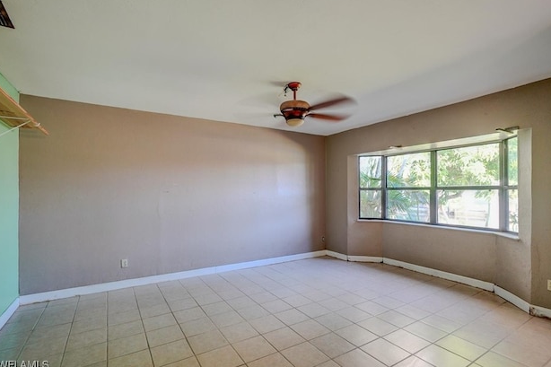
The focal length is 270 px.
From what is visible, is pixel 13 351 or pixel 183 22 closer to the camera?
pixel 183 22

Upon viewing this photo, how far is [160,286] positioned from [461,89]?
488 centimetres

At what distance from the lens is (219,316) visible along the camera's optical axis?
3043 millimetres

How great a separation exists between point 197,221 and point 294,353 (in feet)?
9.05

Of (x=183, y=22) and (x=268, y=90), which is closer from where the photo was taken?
(x=183, y=22)

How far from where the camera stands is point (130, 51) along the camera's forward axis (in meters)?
2.38

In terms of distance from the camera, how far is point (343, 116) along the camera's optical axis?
12.9ft

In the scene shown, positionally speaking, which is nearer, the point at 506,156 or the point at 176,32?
the point at 176,32

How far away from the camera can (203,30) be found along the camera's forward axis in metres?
2.07

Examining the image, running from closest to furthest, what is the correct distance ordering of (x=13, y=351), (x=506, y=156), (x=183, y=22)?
(x=183, y=22) < (x=13, y=351) < (x=506, y=156)

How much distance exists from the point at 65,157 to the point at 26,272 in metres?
1.52

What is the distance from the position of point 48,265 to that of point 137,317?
1.52 meters

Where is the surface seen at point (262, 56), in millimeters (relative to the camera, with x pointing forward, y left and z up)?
(2447, 120, 1166)

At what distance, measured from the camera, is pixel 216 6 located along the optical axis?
5.92 ft

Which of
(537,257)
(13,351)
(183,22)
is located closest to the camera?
(183,22)

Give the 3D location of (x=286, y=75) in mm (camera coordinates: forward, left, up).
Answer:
(2868, -119, 1155)

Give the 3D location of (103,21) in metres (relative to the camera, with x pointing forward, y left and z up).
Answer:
(1.96, 1.26, 1.19)

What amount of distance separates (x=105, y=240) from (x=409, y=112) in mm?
5015

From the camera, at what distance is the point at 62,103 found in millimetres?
3579

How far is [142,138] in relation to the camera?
13.4 feet

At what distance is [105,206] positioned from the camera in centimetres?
382

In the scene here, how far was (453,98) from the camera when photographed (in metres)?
3.63

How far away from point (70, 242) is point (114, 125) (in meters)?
1.73
